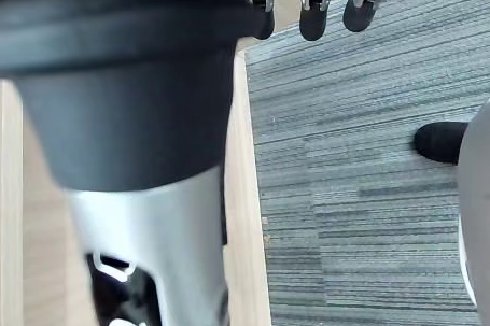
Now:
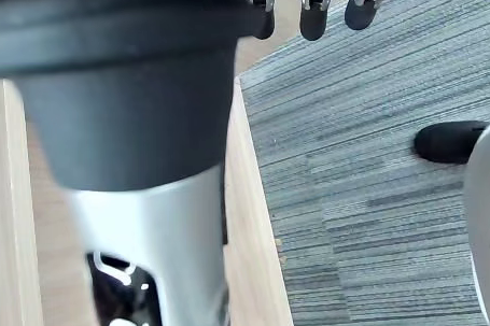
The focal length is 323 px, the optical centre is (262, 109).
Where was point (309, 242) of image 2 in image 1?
[295, 224]
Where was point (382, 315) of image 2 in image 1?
[358, 303]
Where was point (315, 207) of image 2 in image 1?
[305, 190]
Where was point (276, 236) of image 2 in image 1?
[263, 214]
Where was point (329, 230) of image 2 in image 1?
[316, 215]
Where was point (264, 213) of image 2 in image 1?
[254, 191]
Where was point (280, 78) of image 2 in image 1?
[286, 58]
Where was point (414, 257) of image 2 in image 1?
[397, 250]
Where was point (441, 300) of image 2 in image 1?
[418, 295]
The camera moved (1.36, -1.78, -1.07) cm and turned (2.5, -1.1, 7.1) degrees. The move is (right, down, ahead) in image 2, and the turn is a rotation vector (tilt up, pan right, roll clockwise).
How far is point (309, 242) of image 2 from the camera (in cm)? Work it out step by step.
Match in image 1: (295, 224)
Lens distortion: small
Without the rotation = (295, 224) rotated by (-2.5, 1.1, -7.1) degrees = (317, 235)
Shift in x = 317 − 309 = 8 px, too small to triangulate
Depth ≈ 63.8 cm
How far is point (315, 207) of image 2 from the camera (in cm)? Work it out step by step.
Match in image 1: (305, 190)
Lens distortion: small
Without the rotation = (305, 190) rotated by (-2.5, 1.1, -7.1) degrees = (323, 199)
Shift in x = 323 − 315 = 8 px, too small to triangulate
Depth ≈ 64.2 cm
